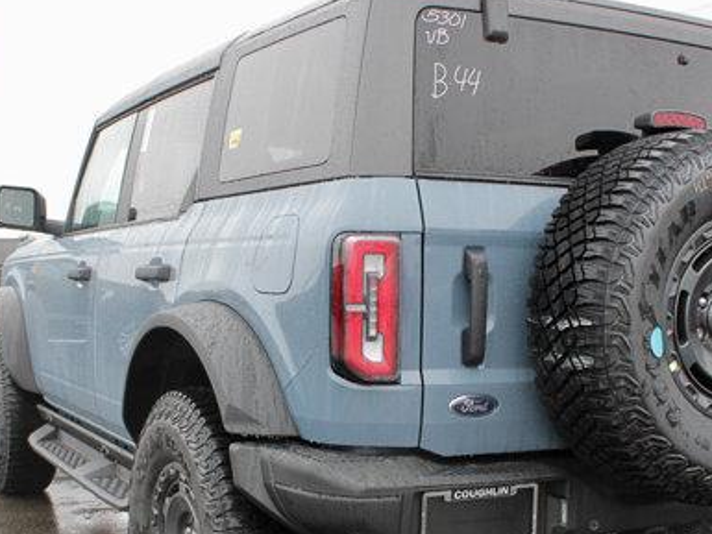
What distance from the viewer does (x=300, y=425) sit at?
9.11ft

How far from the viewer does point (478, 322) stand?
2742 mm

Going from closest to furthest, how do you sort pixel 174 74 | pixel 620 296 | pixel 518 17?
1. pixel 620 296
2. pixel 518 17
3. pixel 174 74

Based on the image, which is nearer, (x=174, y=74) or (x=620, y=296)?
(x=620, y=296)

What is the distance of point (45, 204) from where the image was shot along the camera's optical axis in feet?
17.8

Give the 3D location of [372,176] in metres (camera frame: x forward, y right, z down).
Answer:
(2.80, 0.04, -0.23)

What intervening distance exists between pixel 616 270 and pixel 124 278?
203cm

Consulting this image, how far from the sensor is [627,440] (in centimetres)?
257

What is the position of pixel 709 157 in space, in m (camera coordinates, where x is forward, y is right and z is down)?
(2.69, 0.85, -0.26)

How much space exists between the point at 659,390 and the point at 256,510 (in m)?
1.10

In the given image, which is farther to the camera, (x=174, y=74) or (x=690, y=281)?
(x=174, y=74)

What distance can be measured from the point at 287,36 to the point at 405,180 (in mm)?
775

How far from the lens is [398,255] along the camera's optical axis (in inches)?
106

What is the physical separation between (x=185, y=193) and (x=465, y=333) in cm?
143

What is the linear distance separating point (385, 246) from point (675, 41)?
1367mm

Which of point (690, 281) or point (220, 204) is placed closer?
point (690, 281)

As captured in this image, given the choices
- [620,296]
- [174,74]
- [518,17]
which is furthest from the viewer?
[174,74]

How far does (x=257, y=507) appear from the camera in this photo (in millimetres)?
2937

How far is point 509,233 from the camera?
282 centimetres

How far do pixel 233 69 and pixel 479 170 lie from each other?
107cm

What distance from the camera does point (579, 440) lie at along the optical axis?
2703 millimetres

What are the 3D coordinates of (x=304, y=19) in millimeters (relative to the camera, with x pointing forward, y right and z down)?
(3238, -149, -711)

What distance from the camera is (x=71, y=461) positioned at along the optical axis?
4708 millimetres
